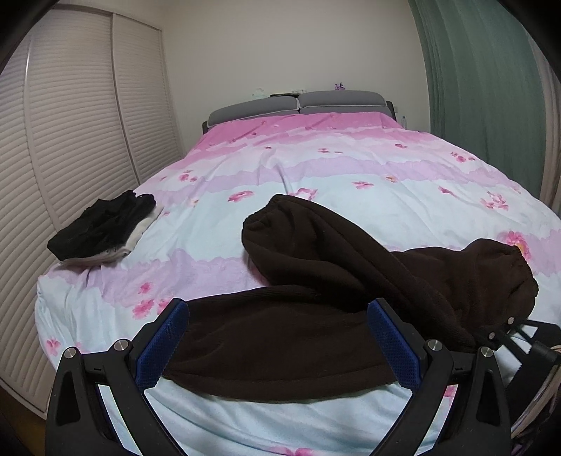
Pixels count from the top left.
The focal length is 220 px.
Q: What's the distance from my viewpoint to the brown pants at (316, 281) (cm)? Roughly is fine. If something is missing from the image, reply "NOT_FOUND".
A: Measured from the camera, the brown pants at (316, 281) is 24 centimeters away.
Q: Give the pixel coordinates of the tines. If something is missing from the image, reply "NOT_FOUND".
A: NOT_FOUND
